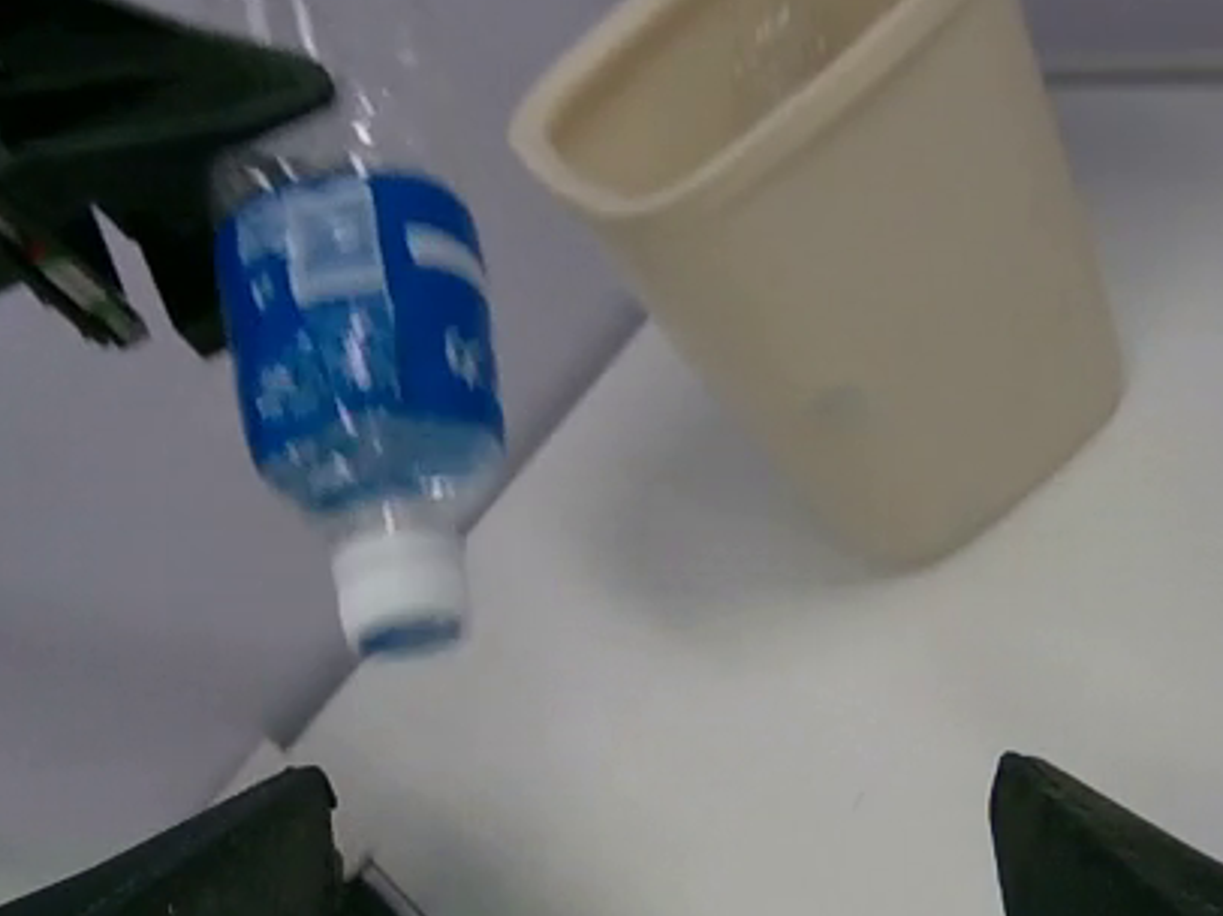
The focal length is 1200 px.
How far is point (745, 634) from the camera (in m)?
0.675
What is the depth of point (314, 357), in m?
0.268
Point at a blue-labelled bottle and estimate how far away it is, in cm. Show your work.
Pixel: (350, 248)
Endpoints: (225, 297), (481, 261)
Size in the image = sqrt((481 - 225)^2 + (297 - 261)^2) = 259 px
Real size ≈ 6.1 cm
Distance = focal length * real size / size in the image = 1200 * 6.1 / 259 = 28.3 cm
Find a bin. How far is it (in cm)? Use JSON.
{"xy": [799, 131], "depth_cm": 42.9}
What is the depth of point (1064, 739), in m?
0.535
